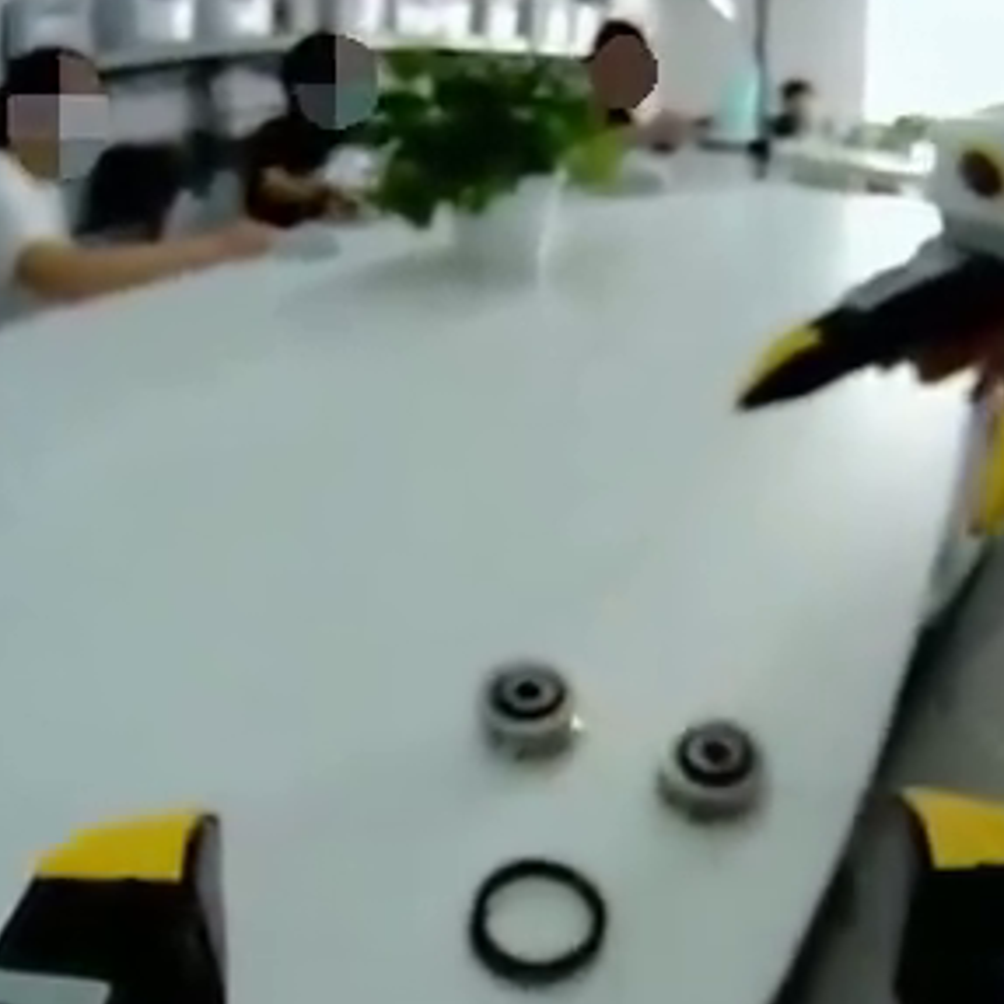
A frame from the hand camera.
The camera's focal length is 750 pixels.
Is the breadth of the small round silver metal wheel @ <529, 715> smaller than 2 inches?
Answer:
Yes.
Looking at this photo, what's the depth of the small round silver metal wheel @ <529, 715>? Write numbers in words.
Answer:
Eleven inches.
